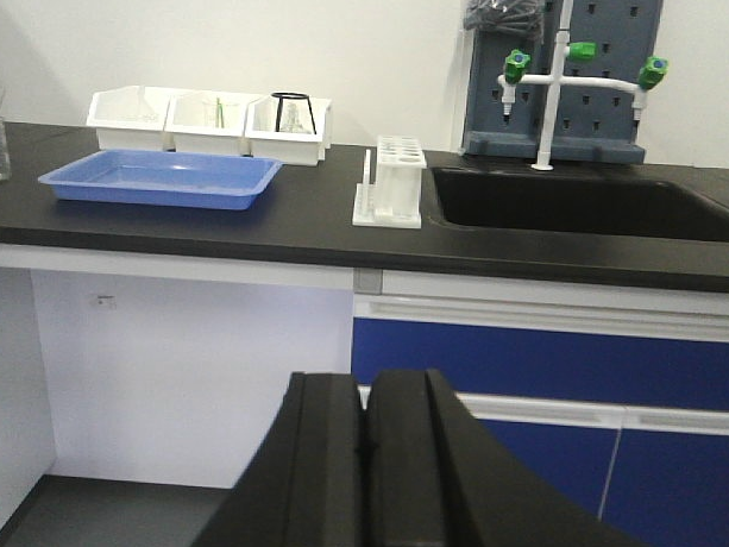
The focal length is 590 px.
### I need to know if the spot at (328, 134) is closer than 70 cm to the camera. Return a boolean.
False

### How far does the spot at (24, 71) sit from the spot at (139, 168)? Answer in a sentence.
Measured point to point, the spot at (139, 168) and the spot at (24, 71) are 609 mm apart.

